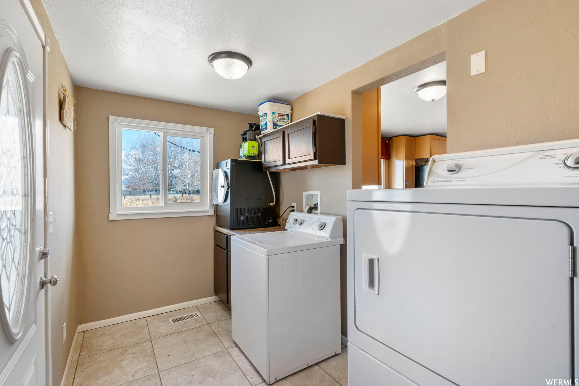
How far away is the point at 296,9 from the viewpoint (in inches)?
62.4

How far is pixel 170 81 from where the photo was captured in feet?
8.41

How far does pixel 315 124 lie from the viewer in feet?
7.42

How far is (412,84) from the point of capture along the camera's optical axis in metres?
2.77

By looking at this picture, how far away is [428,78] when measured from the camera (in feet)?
8.65

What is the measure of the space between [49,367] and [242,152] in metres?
2.36

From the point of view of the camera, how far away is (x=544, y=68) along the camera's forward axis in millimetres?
1319

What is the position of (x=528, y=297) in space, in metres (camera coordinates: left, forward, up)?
(-0.63, 0.73, -0.27)

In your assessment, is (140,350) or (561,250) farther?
(140,350)

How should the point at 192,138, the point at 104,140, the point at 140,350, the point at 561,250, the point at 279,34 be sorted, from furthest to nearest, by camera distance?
the point at 192,138 → the point at 104,140 → the point at 140,350 → the point at 279,34 → the point at 561,250

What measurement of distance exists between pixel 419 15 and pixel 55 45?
2317 millimetres

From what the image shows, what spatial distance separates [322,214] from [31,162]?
6.67 feet

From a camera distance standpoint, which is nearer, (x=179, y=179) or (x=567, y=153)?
(x=567, y=153)

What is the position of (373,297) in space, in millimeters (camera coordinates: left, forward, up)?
(-342, 1118, -422)

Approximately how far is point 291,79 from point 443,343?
229 cm

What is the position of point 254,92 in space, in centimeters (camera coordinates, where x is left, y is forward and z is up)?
(36, 283, 103)

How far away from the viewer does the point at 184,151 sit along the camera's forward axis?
10.6 ft

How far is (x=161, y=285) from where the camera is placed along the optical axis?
3.05 meters

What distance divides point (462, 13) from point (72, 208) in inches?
128

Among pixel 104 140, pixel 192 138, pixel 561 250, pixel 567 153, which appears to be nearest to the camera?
pixel 561 250

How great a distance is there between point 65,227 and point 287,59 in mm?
2164

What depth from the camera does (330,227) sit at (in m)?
2.23

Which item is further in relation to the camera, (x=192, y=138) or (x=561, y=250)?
(x=192, y=138)
